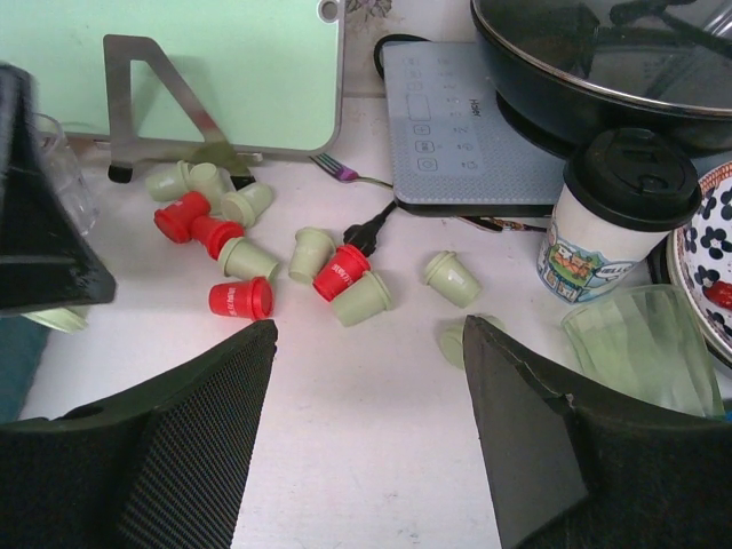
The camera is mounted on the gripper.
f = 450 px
Pick the farther one: the spot at <187, 499> or the spot at <541, 256>.
spot at <541, 256>
I want to know how far the spot at <356, 476> is from the camera. (Unit: cm) Leave out the unit.
29.1
Work out how far the spot at <48, 82> is from the camera's viewpoint. (Unit: cm) Leave out the unit.
39.6
Compute the depth of the spot at <341, 143> in camera coordinates. (Unit: cm) Leave out the unit.
48.9
